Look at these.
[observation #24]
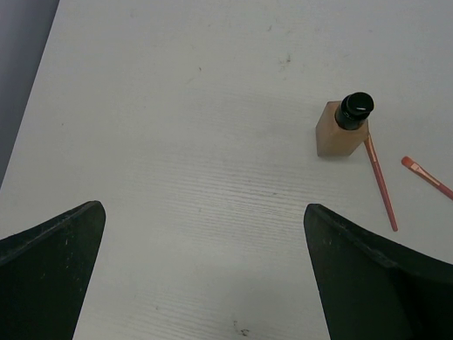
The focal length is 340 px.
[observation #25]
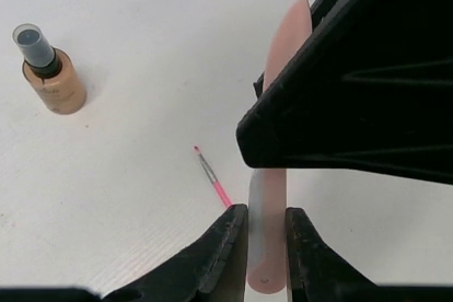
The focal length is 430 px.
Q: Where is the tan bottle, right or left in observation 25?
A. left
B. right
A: A
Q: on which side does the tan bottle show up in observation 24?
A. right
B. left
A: A
